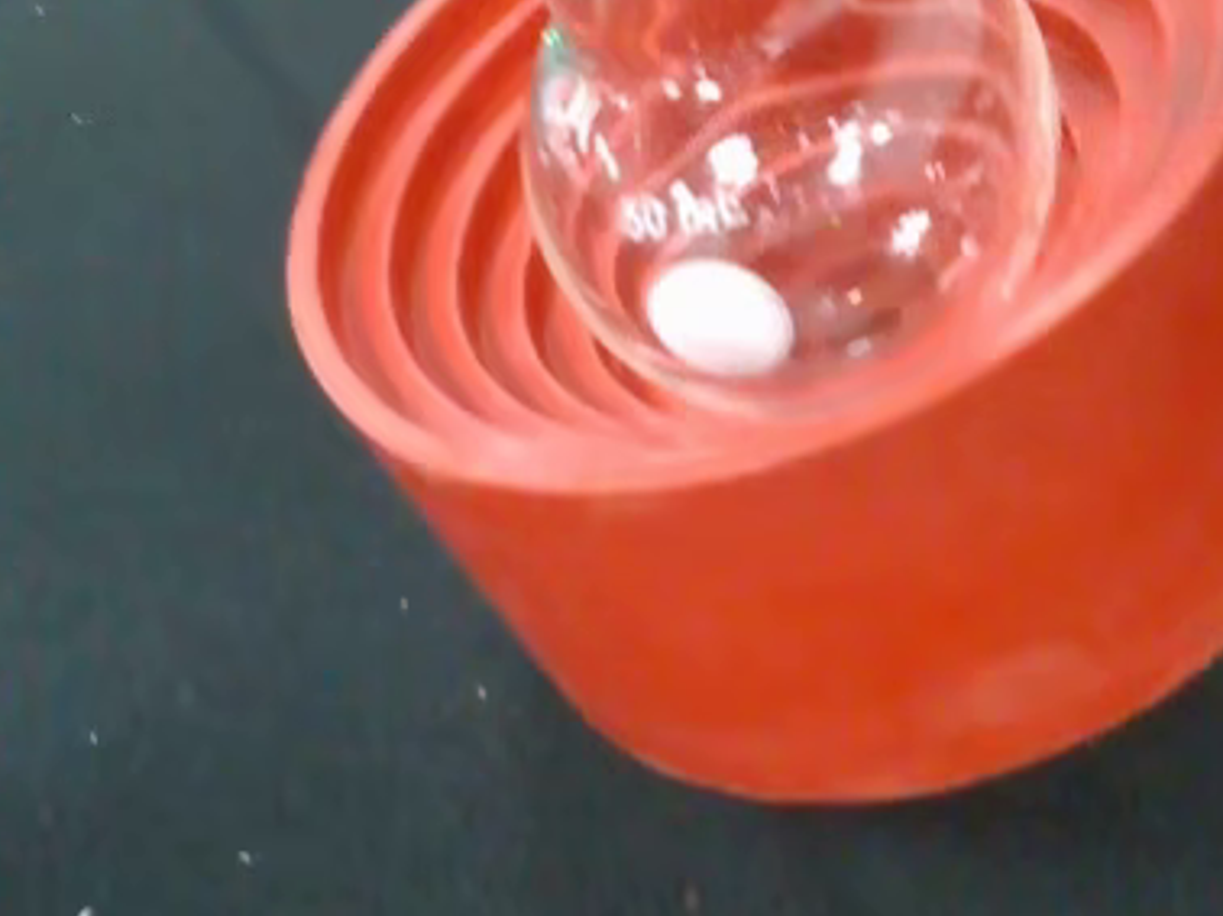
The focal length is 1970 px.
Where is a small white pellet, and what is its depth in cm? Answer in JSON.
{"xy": [716, 315], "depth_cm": 16.7}
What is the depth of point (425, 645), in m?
0.224
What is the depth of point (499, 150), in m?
0.203
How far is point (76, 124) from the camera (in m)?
0.325
